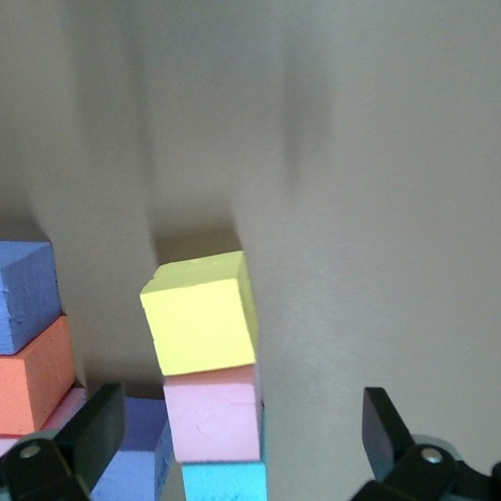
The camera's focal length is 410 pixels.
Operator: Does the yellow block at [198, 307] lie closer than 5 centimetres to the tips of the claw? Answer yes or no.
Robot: no
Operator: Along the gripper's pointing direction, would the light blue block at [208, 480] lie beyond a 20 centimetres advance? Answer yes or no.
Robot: no
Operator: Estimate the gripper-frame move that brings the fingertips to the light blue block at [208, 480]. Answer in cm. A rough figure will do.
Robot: 3 left, then 9 down, then 9 forward
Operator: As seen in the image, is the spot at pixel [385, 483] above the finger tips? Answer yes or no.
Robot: no
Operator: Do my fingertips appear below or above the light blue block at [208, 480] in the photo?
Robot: above
